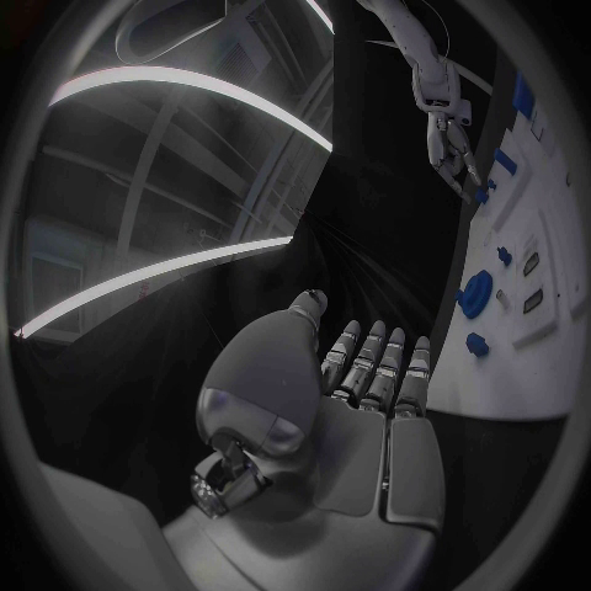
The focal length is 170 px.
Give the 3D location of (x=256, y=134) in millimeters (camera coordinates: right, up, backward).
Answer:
(-612, 1903, -2004)

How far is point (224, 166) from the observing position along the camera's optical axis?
6.332 feet

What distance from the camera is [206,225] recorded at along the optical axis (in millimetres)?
2205

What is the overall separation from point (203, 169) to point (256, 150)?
85.2cm

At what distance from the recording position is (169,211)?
5.585 feet

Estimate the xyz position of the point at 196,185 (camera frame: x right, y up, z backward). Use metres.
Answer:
(-1.316, 1.153, -1.768)

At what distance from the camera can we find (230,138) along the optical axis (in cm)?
176.6

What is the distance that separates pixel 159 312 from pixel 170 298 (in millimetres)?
94

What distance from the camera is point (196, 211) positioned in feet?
6.517

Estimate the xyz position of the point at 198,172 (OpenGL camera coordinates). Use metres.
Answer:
(-1.259, 1.255, -1.702)

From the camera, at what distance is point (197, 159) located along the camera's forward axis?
5.194ft

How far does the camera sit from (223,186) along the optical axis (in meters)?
2.081

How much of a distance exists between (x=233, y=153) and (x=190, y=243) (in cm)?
120.1

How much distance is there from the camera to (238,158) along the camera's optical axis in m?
2.009

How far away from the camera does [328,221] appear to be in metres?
1.394
